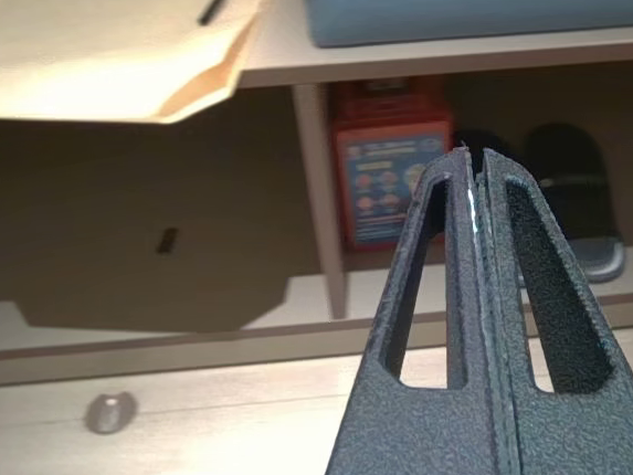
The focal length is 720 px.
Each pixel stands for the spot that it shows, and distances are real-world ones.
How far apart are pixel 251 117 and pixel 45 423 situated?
0.51m

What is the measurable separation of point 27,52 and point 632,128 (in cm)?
81.6

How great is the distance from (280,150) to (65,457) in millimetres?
487

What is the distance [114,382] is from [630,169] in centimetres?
74.1

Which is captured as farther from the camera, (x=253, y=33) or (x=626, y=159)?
(x=626, y=159)

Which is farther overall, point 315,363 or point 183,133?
point 183,133

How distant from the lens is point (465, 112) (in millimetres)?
1079

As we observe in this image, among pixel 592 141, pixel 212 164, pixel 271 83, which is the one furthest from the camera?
pixel 212 164

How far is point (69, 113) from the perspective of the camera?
57.3 cm

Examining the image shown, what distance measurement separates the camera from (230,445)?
852mm

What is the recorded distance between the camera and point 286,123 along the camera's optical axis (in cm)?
111.0

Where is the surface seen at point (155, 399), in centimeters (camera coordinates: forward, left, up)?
(90.6, 18.9, -19.3)

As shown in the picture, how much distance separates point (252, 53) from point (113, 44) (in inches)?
4.59

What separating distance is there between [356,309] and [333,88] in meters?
0.26

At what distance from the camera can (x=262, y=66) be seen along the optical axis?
1.996 feet

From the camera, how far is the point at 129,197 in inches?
41.06

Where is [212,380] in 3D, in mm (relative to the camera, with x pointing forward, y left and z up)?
(912, 123, -173)

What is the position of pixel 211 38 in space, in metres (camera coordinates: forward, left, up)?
(0.619, 0.087, 0.170)

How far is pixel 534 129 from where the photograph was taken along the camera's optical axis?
1017 mm

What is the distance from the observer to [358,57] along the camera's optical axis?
60.9 centimetres

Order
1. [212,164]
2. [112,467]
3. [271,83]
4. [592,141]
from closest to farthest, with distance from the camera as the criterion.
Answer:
[271,83]
[112,467]
[592,141]
[212,164]

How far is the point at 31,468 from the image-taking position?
2.840ft

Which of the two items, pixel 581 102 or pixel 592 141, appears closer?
pixel 592 141
